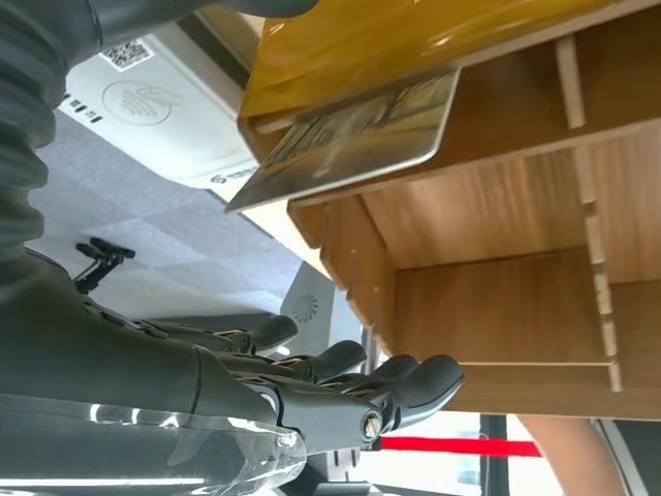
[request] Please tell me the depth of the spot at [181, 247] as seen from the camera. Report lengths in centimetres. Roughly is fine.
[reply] 257 cm
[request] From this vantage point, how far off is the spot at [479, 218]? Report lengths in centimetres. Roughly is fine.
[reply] 20 cm
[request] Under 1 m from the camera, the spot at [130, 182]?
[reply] no
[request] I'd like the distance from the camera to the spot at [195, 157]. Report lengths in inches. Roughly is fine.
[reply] 9 in
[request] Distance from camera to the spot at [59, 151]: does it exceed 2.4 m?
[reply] no
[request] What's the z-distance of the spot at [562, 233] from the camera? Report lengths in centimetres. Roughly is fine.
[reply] 19 cm
